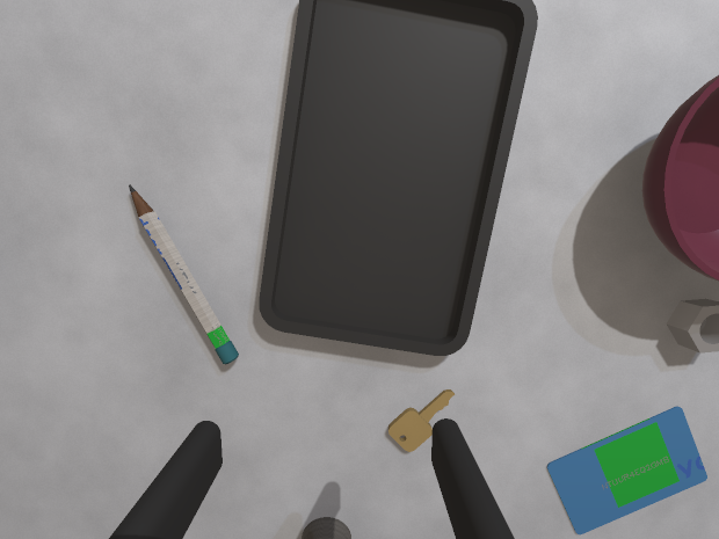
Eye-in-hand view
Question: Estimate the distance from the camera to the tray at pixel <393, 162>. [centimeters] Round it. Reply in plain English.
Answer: I'd estimate 19 centimetres.

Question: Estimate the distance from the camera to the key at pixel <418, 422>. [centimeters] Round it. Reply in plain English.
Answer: I'd estimate 21 centimetres.

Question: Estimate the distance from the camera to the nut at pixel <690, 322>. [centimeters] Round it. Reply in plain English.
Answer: I'd estimate 19 centimetres.

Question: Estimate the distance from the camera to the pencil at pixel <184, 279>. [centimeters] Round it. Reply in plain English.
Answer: I'd estimate 19 centimetres.

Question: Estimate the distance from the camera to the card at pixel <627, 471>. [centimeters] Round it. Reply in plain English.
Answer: I'd estimate 22 centimetres.

